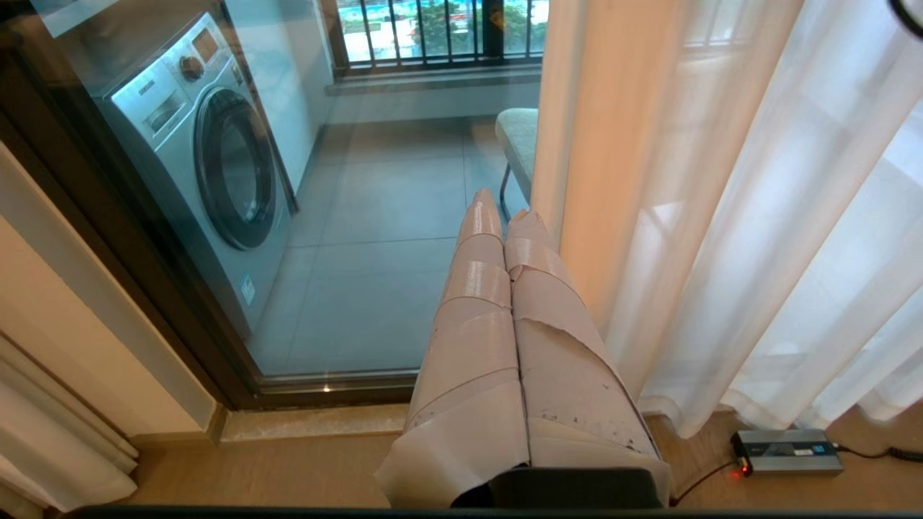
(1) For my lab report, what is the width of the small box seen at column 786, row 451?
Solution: 10.3 centimetres
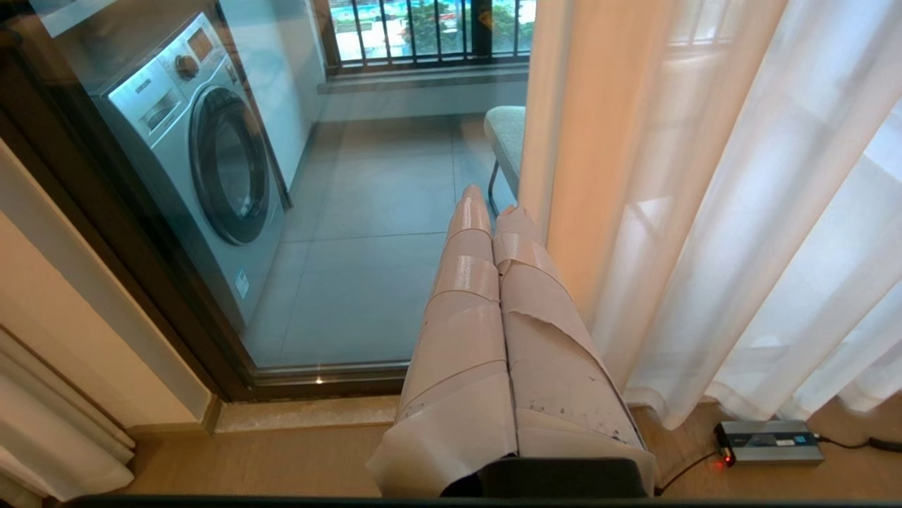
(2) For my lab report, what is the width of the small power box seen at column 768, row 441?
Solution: 10.3 centimetres
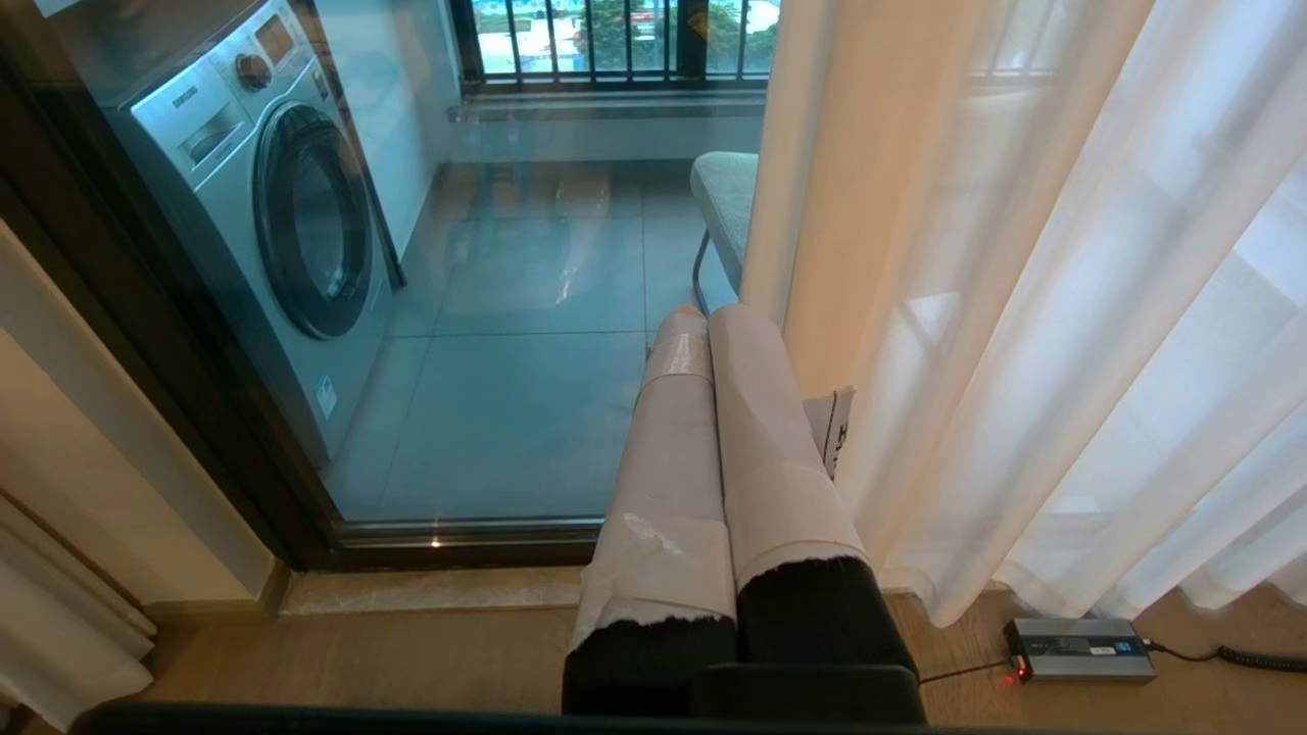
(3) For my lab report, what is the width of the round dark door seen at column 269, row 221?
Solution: 13.9 centimetres
